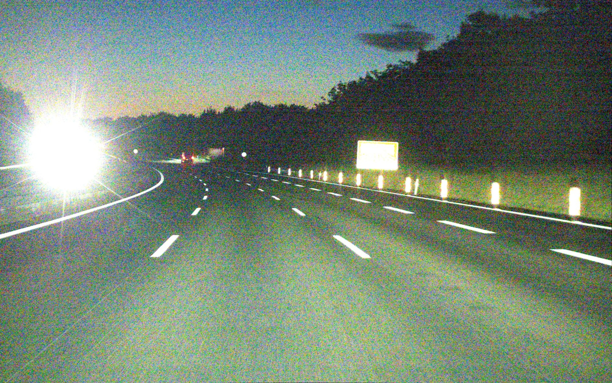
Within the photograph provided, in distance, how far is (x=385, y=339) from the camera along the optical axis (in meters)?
10.0

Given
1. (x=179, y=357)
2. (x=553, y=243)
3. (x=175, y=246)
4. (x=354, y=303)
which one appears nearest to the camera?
(x=179, y=357)

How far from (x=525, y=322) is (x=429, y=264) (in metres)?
6.86

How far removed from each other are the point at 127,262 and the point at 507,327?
27.6ft

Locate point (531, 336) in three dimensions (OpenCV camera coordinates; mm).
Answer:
(2126, 1376, 10195)

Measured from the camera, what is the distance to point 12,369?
8402mm

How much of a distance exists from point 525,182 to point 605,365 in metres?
48.7

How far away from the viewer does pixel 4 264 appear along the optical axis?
17.2 m

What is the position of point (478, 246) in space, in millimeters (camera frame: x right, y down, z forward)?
(3541, 1184, 22096)

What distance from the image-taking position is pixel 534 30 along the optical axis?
70667mm

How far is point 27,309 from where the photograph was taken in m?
12.0

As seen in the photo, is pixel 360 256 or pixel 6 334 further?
pixel 360 256

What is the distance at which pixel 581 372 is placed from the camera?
8.45m

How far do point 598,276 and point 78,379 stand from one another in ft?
32.9

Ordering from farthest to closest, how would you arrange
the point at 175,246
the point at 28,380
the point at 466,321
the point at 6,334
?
the point at 175,246 > the point at 466,321 > the point at 6,334 > the point at 28,380

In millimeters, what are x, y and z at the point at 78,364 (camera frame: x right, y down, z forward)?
(-1779, 1382, 8631)

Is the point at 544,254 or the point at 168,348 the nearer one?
the point at 168,348

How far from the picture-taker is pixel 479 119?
6769 cm

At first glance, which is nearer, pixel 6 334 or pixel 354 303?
pixel 6 334

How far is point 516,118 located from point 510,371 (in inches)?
2289

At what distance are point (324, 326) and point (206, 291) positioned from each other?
11.1 ft

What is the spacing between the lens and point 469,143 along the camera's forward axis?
232 feet

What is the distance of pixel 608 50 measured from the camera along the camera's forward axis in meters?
50.2
